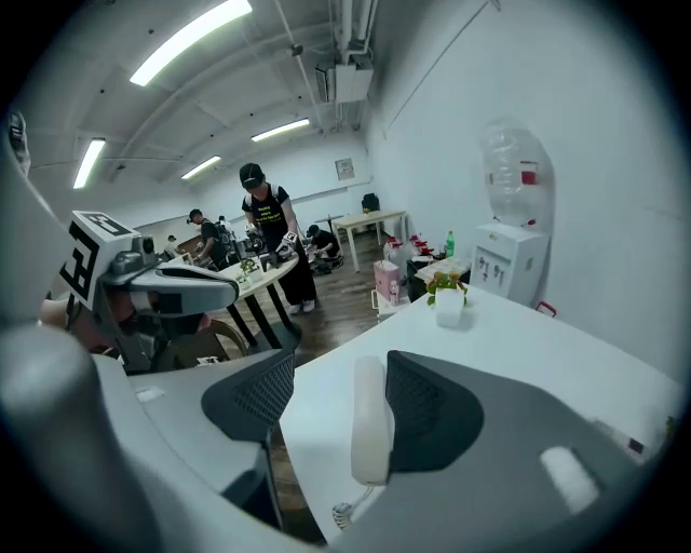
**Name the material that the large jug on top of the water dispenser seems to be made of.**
clear plastic

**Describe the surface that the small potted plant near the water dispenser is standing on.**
a white tabletop

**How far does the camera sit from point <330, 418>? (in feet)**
Around 0.7 feet.

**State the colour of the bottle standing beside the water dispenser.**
green

